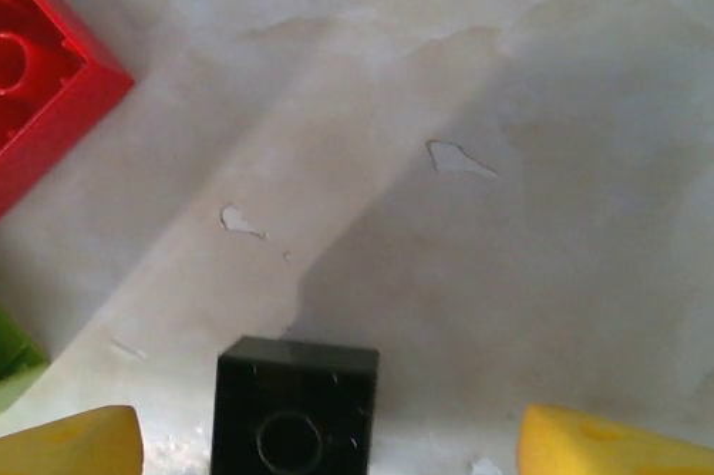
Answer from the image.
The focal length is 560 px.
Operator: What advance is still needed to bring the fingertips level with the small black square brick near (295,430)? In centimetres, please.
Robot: Around 1.3 centimeters.
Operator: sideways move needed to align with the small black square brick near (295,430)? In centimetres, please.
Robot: 0.7 centimeters left.
